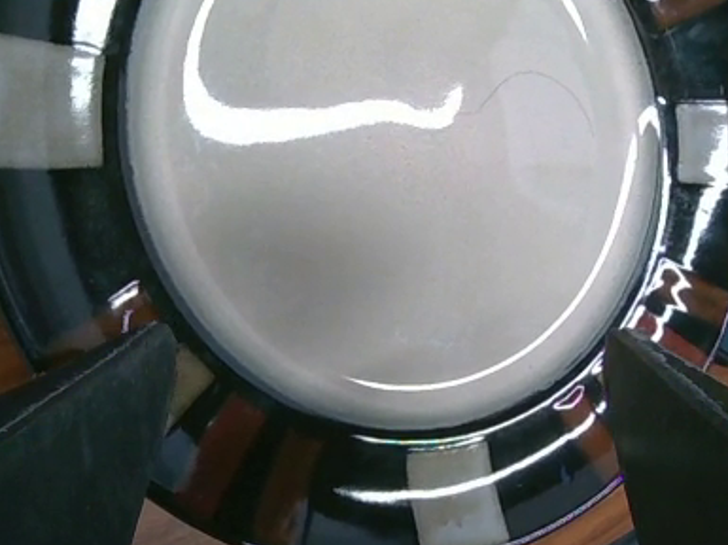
Operator: Which is the far one, the point at [549, 330] or the point at [8, 193]? Tell me briefly.
Robot: The farther one is the point at [549, 330].
Operator: What's the distance from my viewpoint to the point at [346, 167]? Roughly is fine. Tell me briefly.
Robot: Roughly 191mm from the viewpoint.
Operator: distance camera the point at [159, 156]
Roughly is fine. Tell me briefly.
Robot: Maybe 171mm.
Operator: Compute the depth of the point at [418, 76] in camera coordinates. Roughly is fine. Tell me briefly.
Robot: 199mm.
Operator: Checking: how far is the point at [25, 40] from my camera right now? Roughly is fine. Tell me briefly.
Robot: Roughly 148mm.
Operator: Checking: how far is the point at [19, 424] from my camera right now? Roughly is fine. Tell me briefly.
Robot: Roughly 97mm from the viewpoint.
Operator: distance between the point at [8, 193] and the point at [25, 40]? Roughly is fine. Tell me briefly.
Robot: Around 31mm.
